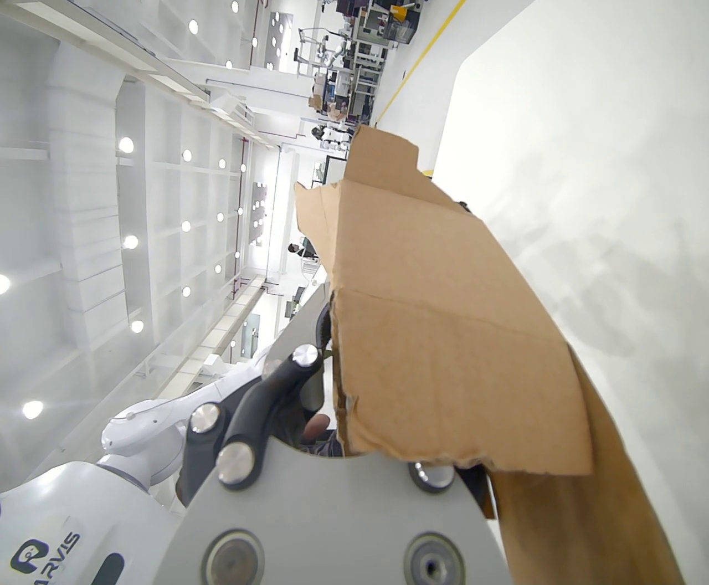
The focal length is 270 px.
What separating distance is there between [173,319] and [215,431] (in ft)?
21.868

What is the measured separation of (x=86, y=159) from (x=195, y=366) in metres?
4.121

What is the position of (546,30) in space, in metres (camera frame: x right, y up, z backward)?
(0.221, 0.278, -0.255)

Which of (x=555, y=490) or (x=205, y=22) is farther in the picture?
(x=205, y=22)

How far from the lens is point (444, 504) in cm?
4.9

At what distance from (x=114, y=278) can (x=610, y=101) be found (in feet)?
19.076

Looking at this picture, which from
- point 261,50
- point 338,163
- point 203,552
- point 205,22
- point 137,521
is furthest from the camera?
point 261,50

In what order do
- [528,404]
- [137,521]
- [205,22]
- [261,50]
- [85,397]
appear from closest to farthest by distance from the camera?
[528,404] < [137,521] < [85,397] < [205,22] < [261,50]

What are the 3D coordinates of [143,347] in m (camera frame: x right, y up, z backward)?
(-3.820, -1.213, -4.804)

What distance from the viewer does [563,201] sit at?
0.231m

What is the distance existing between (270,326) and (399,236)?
676.4 cm

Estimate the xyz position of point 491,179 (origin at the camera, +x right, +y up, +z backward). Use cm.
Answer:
(19.6, 14.0, -34.7)

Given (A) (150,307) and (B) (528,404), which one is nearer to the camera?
(B) (528,404)

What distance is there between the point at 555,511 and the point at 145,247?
576.3 centimetres

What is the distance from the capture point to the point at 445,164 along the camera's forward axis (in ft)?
1.611

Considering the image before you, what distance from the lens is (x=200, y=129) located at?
5.364m

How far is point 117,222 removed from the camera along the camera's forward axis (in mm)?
4226

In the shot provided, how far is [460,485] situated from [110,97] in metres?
5.791

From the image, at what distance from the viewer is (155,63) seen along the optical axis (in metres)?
3.520

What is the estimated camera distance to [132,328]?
453.0cm

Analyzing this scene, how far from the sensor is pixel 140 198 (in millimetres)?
4348

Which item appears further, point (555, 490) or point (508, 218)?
point (508, 218)

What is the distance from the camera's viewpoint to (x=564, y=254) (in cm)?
22.6
